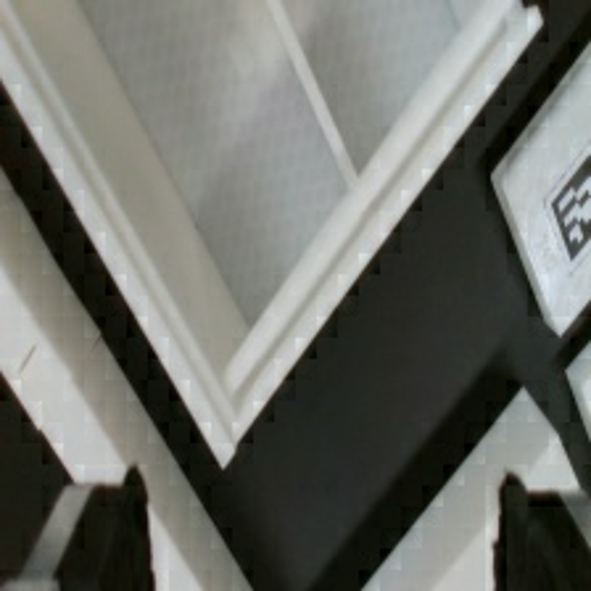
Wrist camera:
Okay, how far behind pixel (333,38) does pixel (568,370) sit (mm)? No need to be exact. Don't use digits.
thirty-one millimetres
